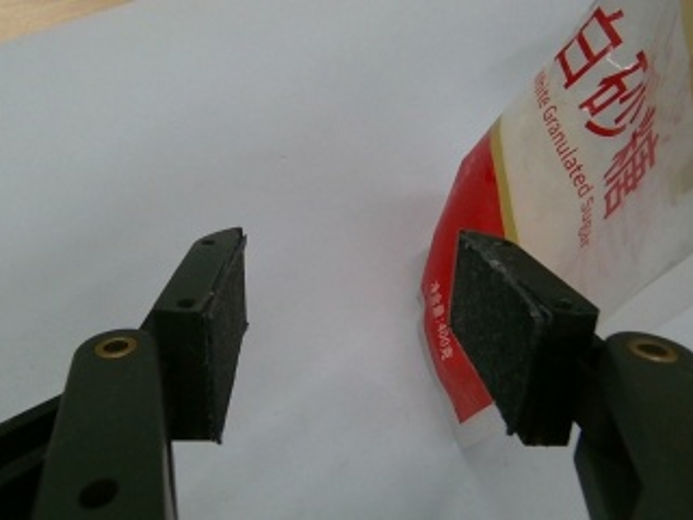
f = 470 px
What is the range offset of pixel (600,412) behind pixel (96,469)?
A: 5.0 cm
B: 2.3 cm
B: 2.3 cm
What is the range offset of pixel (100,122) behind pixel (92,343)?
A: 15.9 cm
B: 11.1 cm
A: 15.9 cm
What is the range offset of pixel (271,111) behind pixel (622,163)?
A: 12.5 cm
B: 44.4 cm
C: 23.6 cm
A: 12.5 cm
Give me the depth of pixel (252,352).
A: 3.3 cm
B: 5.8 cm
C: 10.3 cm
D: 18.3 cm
D: 18.3 cm
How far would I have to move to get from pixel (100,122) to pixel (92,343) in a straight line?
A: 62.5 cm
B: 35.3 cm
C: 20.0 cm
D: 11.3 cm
C: 20.0 cm
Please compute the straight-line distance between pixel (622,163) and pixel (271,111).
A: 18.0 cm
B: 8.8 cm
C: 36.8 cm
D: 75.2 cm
A: 18.0 cm
